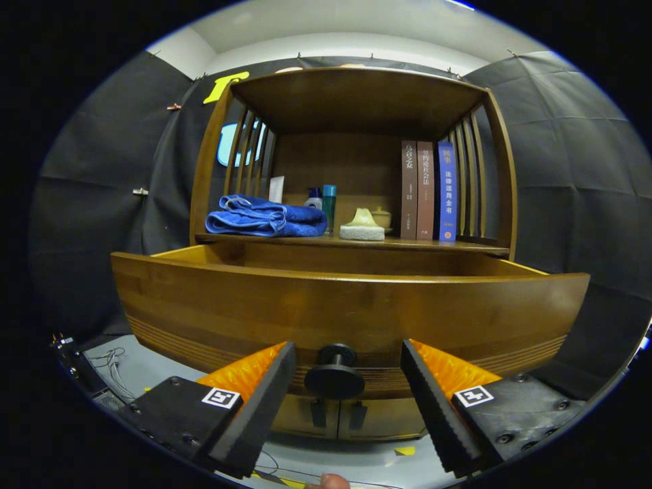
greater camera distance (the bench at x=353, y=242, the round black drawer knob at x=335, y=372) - The bench
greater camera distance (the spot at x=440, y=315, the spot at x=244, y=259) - The spot at x=244, y=259
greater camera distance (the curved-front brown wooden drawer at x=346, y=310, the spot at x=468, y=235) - The spot at x=468, y=235
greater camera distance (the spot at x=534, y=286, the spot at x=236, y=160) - The spot at x=236, y=160
